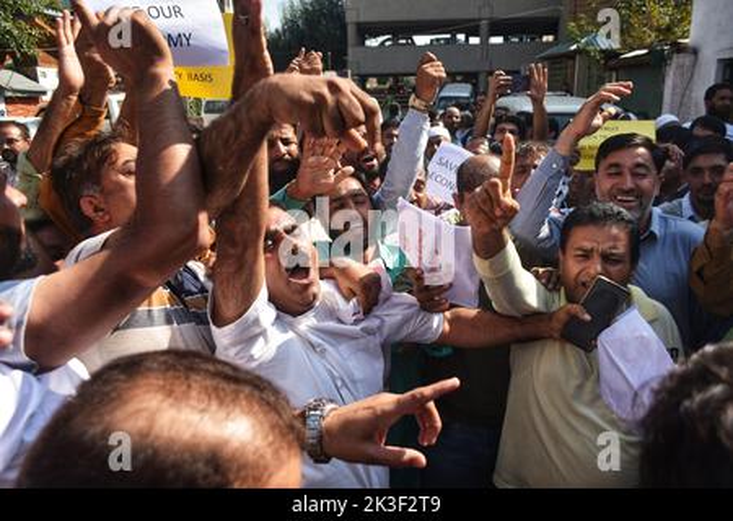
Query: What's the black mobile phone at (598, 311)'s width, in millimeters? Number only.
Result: 77
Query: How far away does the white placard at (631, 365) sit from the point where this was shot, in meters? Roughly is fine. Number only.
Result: 1.99
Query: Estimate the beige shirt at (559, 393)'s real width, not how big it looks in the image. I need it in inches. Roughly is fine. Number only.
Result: 22
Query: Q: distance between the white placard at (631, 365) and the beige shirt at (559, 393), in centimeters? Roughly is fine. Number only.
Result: 20
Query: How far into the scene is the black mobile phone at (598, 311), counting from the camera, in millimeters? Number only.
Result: 2072
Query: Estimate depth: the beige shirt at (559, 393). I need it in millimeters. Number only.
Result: 2135
